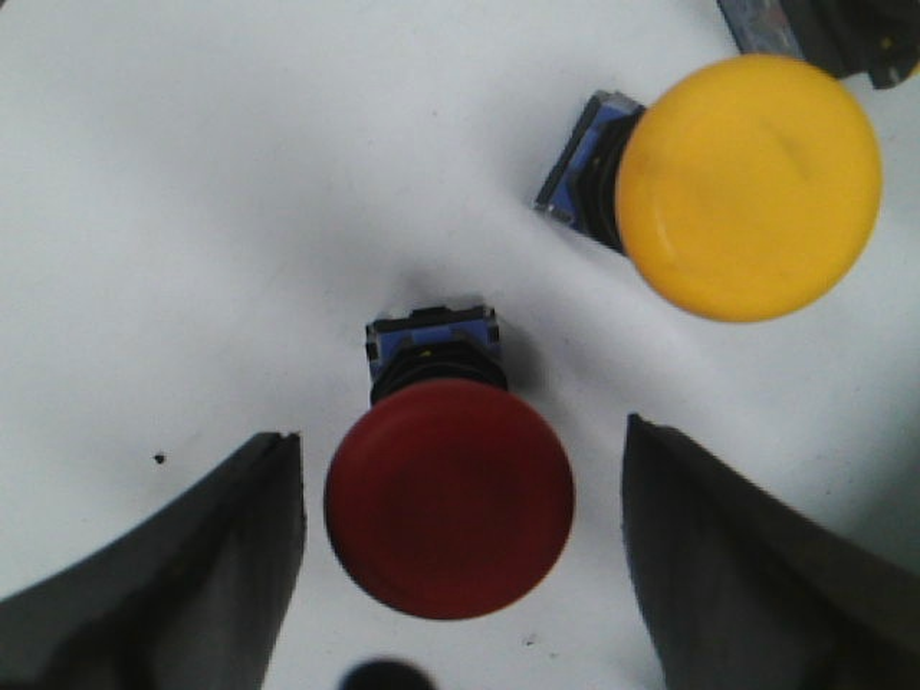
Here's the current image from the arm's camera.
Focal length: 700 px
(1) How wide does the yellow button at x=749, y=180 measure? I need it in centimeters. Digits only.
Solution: 3.7
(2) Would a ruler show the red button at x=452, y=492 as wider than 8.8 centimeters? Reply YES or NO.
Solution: NO
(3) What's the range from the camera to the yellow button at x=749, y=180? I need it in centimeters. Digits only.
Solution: 10.0
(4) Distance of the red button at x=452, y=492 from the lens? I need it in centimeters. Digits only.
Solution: 10.6
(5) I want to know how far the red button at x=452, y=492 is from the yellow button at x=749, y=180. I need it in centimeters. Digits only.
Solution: 6.2
